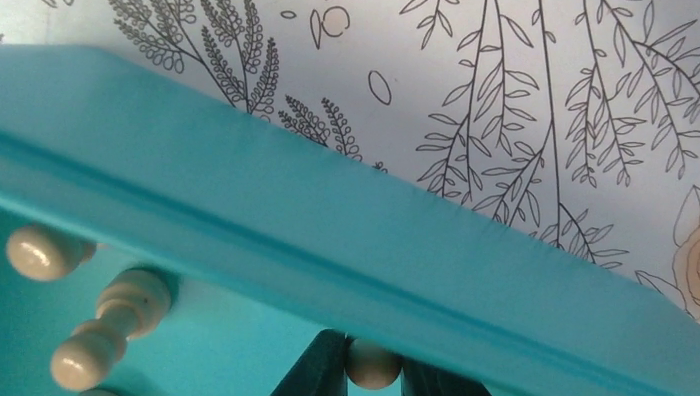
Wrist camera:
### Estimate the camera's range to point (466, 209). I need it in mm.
101 mm

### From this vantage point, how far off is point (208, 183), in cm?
6.4 cm

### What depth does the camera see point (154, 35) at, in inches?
3.6 in

